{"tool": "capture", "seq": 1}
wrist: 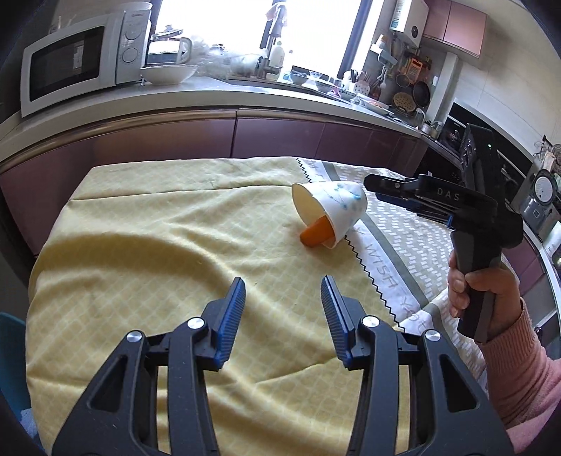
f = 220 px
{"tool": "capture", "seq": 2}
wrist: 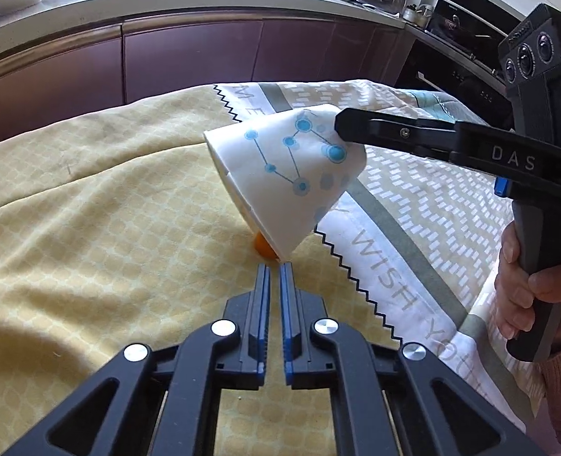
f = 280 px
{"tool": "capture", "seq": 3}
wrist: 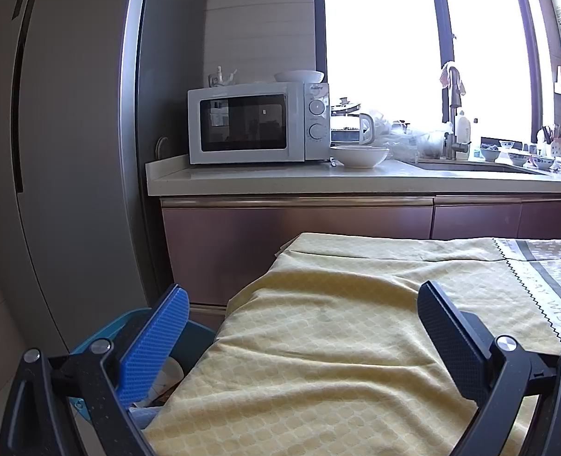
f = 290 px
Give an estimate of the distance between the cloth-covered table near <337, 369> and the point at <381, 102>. around 129.7cm
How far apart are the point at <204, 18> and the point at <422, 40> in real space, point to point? around 108.2cm
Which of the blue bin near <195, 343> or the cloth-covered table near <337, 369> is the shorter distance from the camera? the cloth-covered table
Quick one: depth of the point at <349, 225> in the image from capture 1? around 24.2cm
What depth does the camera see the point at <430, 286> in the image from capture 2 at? around 19.0cm
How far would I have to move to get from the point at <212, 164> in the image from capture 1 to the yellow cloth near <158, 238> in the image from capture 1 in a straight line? around 17.9cm
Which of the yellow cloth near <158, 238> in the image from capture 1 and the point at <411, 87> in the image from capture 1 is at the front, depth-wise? the yellow cloth near <158, 238> in the image from capture 1
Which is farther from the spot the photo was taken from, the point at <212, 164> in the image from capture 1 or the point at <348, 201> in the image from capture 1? the point at <212, 164> in the image from capture 1
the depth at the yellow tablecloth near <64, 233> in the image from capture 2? around 13.6cm
